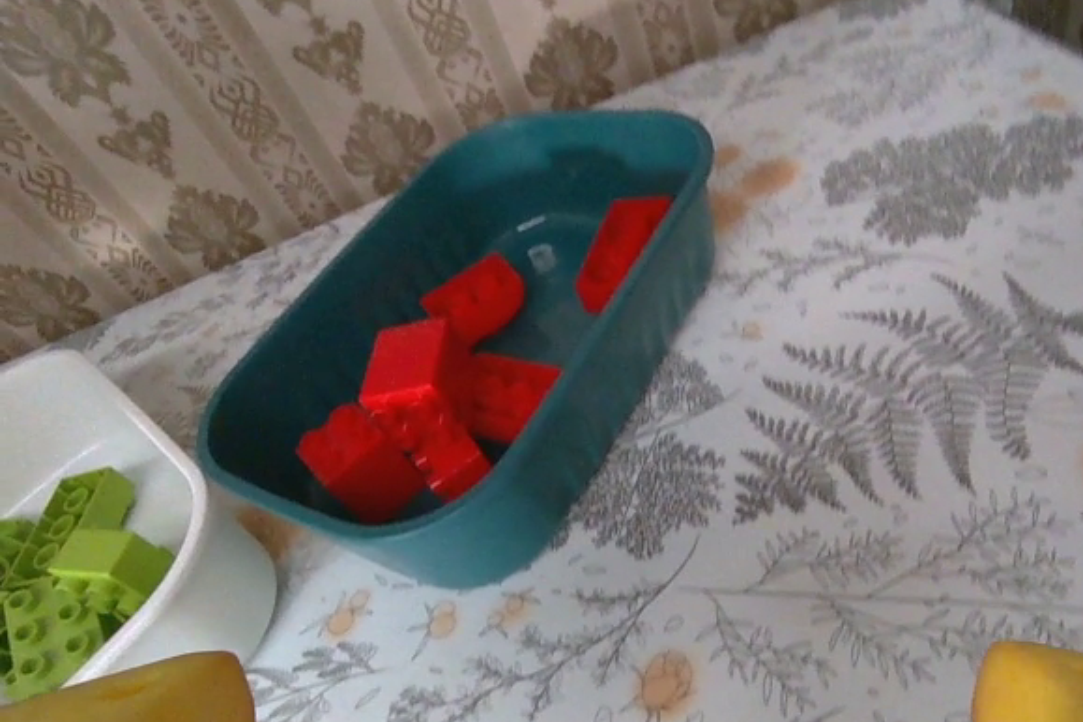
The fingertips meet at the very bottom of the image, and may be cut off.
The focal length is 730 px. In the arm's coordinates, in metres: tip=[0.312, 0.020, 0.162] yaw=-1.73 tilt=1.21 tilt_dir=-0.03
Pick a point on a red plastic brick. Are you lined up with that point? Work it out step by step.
Red plastic brick: at (633, 217)
Where the gripper would land, going straight down: below the image
Offset right in the image ≈ -0.020 m
Offset up in the image ≈ 0.287 m
Image right, in the arm's axes = (cos(yaw), sin(yaw)) = (cos(-1.73), sin(-1.73)) = (-0.159, -0.987)
Image up, in the arm's axes = (-sin(yaw), cos(yaw)) = (0.987, -0.159)
Move = offset right × image right + offset up × image up = -0.020 × (-0.159, -0.987) + 0.287 × (0.987, -0.159) = (0.286, -0.026) m
Goal = tip + move = (0.312, 0.020) + (0.286, -0.026) = (0.598, -0.006) m
Distance to move = √(0.286² + (-0.026)²) = 0.287 m
Lined up (within 0.02 m)? 0.287 ≥ 0.02, so no
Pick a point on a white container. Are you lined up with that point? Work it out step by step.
White container: at (68, 423)
Where the gripper would land, going straight down: below the image
Offset right in the image ≈ -0.350 m
Offset up in the image ≈ 0.238 m
Image right, in the arm's axes = (cos(yaw), sin(yaw)) = (cos(-1.73), sin(-1.73)) = (-0.159, -0.987)
Image up, in the arm's axes = (-sin(yaw), cos(yaw)) = (0.987, -0.159)
Move = offset right × image right + offset up × image up = -0.350 × (-0.159, -0.987) + 0.238 × (0.987, -0.159) = (0.291, 0.308) m
Goal = tip + move = (0.312, 0.020) + (0.291, 0.308) = (0.603, 0.328) m
Distance to move = √(0.291² + 0.308²) = 0.424 m
Lined up (within 0.02 m)? 0.424 ≥ 0.02, so no
